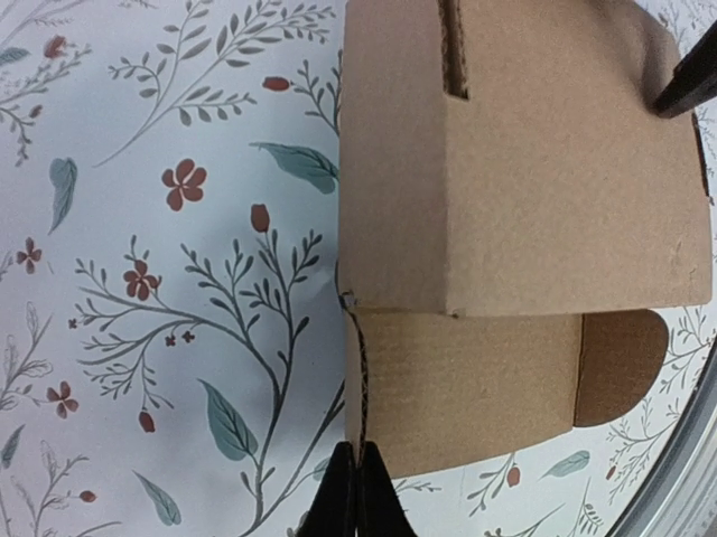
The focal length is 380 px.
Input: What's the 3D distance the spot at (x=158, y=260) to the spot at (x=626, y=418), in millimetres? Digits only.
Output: 224
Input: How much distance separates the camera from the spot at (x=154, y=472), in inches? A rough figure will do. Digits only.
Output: 4
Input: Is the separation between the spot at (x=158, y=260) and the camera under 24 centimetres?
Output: Yes.
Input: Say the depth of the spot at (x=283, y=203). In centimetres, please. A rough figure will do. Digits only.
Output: 12
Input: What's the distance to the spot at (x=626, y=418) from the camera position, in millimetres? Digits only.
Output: 152
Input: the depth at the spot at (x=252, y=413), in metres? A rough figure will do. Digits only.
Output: 0.12
